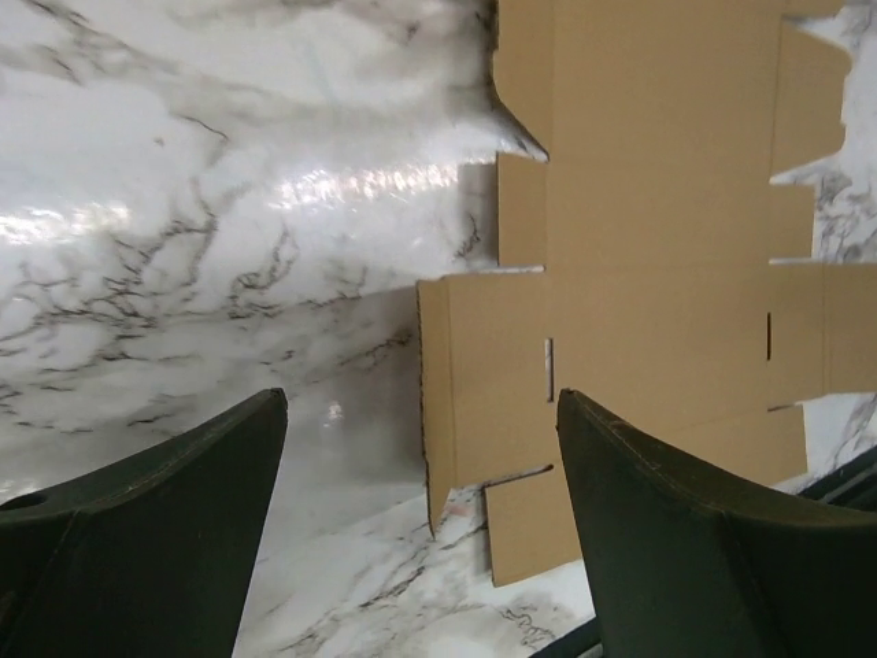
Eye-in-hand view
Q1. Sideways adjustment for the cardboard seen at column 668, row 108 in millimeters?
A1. 123 millimetres to the right.

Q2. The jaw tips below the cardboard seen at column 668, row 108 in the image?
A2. Yes.

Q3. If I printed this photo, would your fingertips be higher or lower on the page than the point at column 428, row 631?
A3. Higher.

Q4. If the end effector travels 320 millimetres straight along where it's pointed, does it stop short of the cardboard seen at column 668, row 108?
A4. No.

